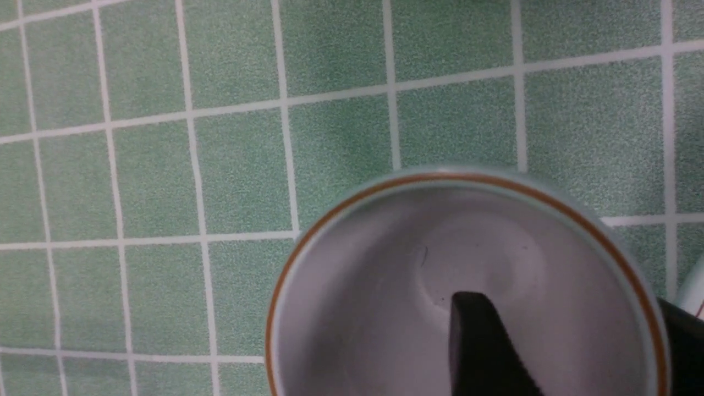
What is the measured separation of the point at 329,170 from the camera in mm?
173

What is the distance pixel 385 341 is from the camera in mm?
135

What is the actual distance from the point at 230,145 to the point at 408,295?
8.6cm

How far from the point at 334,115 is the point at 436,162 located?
0.039 m

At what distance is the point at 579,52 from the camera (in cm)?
14.4

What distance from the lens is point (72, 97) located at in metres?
0.206

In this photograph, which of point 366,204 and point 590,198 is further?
point 590,198

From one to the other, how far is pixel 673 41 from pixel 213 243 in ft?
0.535

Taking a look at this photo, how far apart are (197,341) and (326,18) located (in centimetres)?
13.2

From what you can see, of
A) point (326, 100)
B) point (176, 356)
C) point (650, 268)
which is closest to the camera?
point (650, 268)

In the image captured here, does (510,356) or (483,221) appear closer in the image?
(510,356)

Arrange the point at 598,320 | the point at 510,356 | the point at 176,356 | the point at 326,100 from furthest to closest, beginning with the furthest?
the point at 176,356, the point at 326,100, the point at 598,320, the point at 510,356

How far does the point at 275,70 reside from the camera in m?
0.176

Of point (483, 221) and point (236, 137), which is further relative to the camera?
point (236, 137)

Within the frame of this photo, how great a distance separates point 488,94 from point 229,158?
0.311ft

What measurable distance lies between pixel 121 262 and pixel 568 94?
178mm

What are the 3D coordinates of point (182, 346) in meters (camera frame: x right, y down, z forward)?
(-0.068, 0.057, 0.200)

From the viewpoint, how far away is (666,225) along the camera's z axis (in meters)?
0.142

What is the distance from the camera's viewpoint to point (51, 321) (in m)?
0.221

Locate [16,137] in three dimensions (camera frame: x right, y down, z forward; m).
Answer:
(-0.147, -0.029, 0.218)

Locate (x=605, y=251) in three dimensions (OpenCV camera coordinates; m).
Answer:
(0.041, 0.008, 0.081)

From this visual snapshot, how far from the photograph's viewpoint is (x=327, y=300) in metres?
0.109

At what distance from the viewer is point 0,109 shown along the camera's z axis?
219 millimetres
